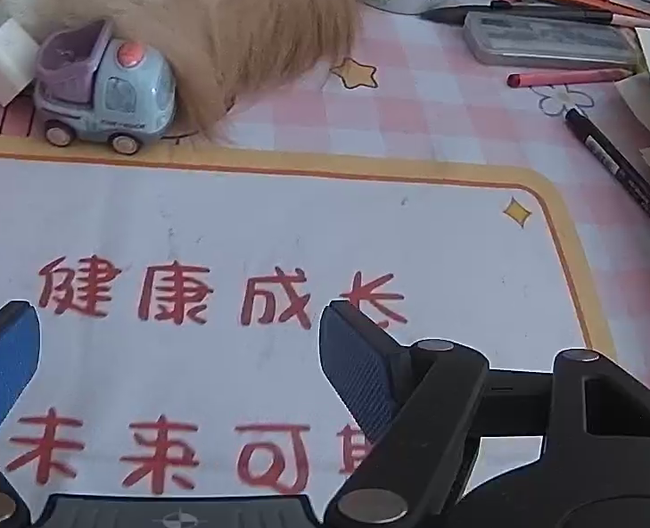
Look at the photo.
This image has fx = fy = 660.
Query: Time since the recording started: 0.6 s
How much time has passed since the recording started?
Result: 0.6 s has passed since the recording started.
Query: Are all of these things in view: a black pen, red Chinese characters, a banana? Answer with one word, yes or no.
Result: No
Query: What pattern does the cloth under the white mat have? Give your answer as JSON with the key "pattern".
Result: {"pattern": "pink and white checks"}
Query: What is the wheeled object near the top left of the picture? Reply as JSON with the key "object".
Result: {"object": "toy truck"}
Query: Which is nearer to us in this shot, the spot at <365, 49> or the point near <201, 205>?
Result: point near <201, 205>
